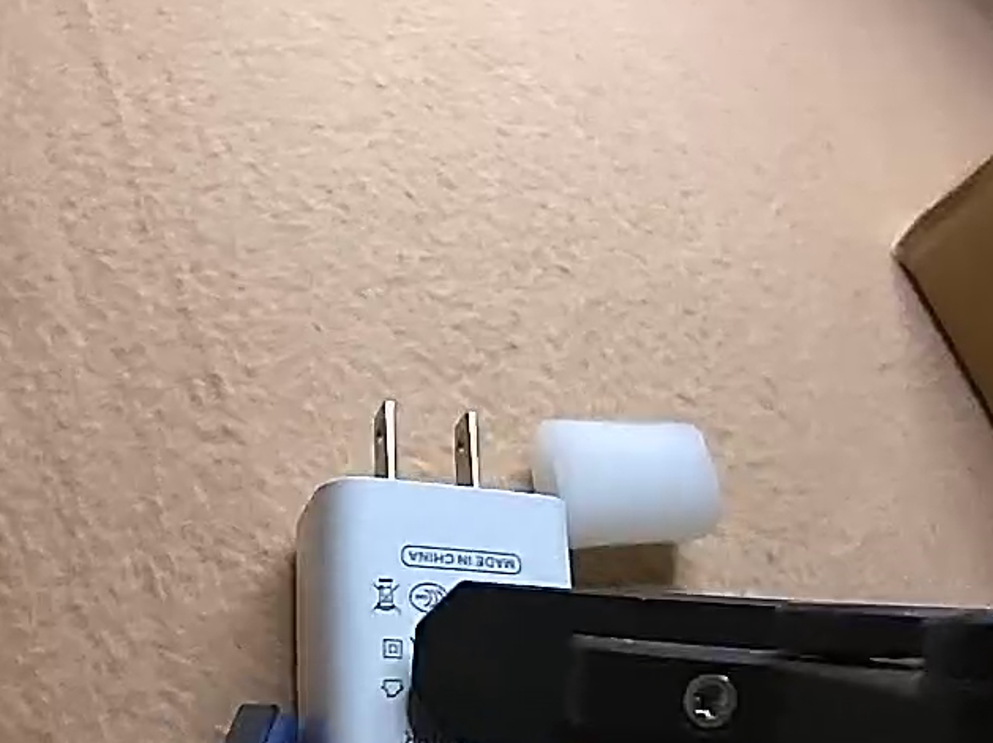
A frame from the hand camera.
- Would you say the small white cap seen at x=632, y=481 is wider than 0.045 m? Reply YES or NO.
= NO
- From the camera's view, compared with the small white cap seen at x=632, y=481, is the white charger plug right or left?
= left
